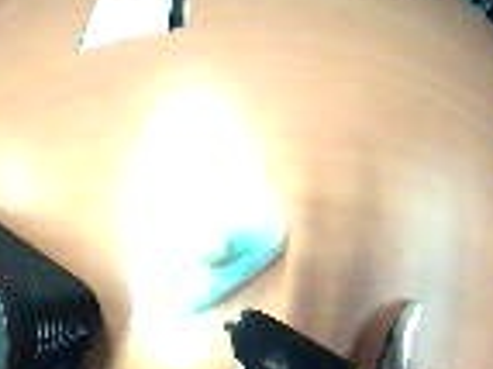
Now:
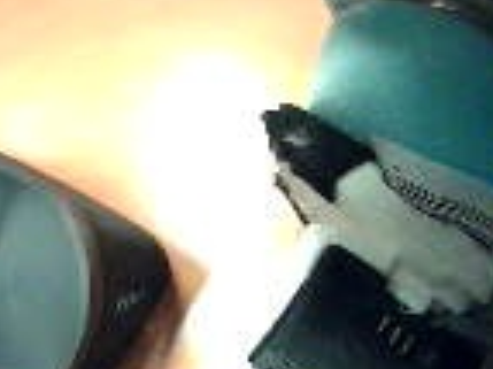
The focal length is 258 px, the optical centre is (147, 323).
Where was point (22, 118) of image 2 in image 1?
out of view
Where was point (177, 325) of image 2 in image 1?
[114, 356]
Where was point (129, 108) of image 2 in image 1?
[72, 180]
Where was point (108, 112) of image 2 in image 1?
[57, 182]
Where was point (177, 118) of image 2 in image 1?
[106, 191]
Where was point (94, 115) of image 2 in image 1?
[48, 184]
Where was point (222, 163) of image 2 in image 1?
[137, 228]
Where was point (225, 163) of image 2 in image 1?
[139, 228]
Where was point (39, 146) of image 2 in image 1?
[8, 207]
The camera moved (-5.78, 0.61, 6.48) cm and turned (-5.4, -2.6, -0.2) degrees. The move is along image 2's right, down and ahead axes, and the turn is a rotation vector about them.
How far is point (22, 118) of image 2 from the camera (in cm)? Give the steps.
Same point in image 1: out of view, so can't triangulate
Depth by eye ≈ 23.7 cm
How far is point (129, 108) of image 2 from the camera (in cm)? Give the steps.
Same point in image 1: (72, 180)
Lens distortion: too large to triangulate
Depth by eye ≈ 19.4 cm
